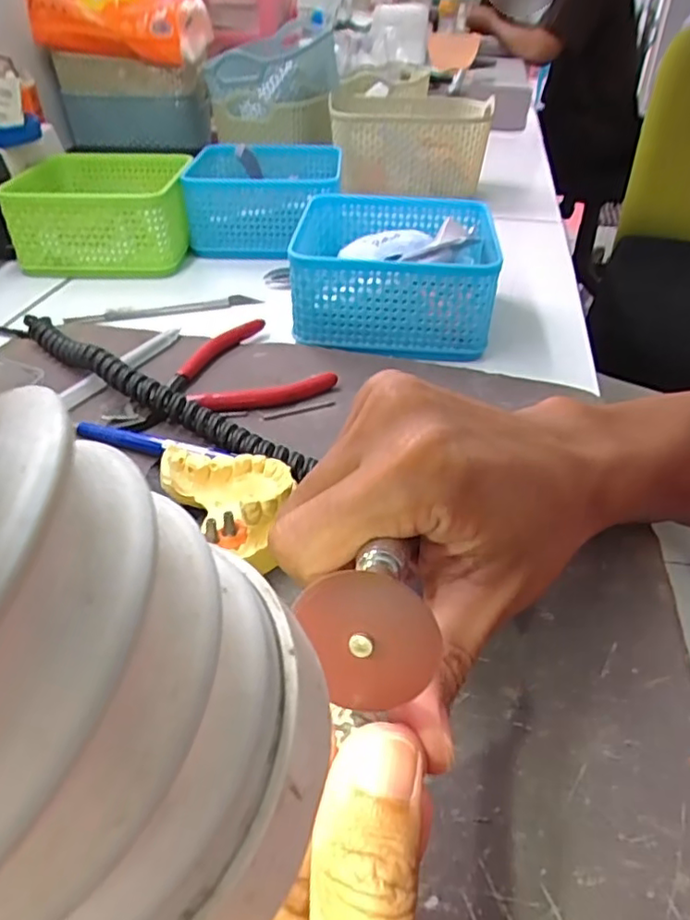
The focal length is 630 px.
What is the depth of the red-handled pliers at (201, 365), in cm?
36.8
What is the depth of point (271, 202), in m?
0.534
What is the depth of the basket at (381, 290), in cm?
43.7
